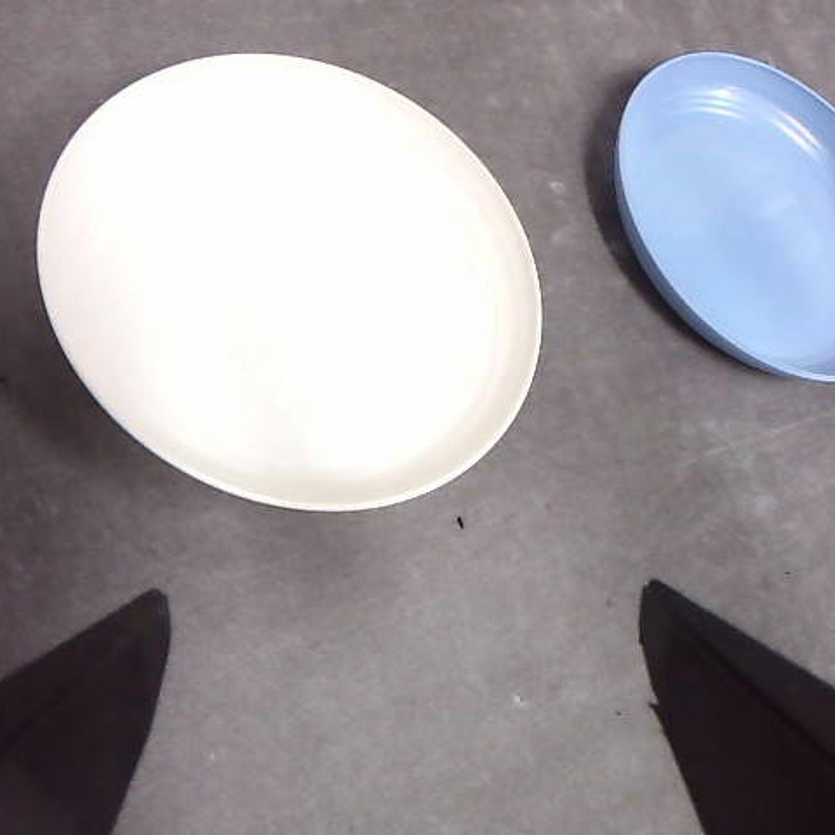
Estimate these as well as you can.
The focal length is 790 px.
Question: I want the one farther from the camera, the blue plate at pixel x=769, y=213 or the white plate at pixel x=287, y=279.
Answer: blue plate

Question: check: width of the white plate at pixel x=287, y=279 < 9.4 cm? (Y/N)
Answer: N

